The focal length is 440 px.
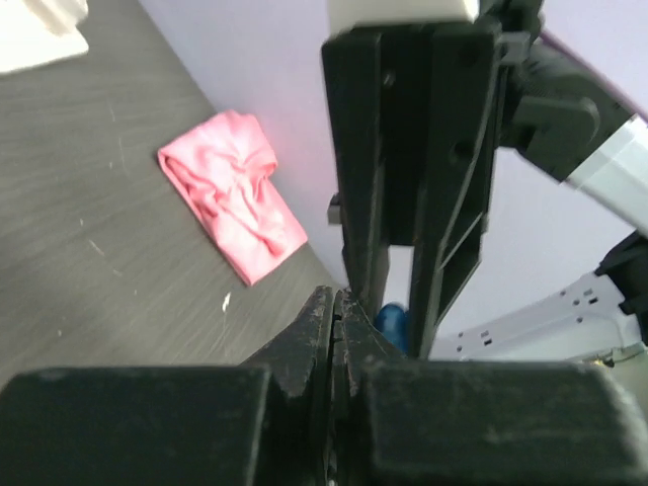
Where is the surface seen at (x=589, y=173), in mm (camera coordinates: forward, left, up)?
(273, -170, 44)

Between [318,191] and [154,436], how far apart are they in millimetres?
728

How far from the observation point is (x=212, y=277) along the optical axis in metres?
0.48

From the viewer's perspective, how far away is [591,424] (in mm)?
31

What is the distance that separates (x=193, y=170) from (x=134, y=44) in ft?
0.70

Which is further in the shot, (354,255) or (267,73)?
(267,73)

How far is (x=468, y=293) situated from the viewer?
762 millimetres

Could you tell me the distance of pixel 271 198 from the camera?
2.196ft

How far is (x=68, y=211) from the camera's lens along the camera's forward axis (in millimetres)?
362

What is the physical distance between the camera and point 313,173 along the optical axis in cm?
74.2

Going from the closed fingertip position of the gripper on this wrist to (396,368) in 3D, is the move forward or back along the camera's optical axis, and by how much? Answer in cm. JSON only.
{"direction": "back", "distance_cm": 11.4}

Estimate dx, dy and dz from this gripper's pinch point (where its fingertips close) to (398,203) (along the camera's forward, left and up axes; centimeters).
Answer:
(4.0, -3.0, 3.6)

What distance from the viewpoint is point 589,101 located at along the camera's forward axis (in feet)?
0.77

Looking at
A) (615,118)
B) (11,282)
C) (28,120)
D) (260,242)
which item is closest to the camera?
(615,118)

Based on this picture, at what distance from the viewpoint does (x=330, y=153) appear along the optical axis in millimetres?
724

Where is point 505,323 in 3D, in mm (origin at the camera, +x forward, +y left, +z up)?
(434, -184, -81)

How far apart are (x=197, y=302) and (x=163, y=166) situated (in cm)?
16.6

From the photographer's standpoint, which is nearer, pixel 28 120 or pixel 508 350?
pixel 28 120

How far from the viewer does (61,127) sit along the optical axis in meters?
0.40

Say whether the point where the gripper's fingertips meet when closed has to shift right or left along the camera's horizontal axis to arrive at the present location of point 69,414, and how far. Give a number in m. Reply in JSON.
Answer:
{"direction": "left", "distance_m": 0.022}

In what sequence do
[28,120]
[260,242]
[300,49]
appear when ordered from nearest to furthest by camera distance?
[28,120] < [260,242] < [300,49]

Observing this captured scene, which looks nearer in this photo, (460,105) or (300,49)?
(460,105)

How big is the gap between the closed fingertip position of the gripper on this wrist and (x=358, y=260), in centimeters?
1.8

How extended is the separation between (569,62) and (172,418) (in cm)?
28.5

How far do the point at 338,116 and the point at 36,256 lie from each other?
0.27m

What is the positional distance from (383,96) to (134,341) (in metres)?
0.29

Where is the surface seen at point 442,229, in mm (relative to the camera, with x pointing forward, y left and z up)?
(152, -42, 5)
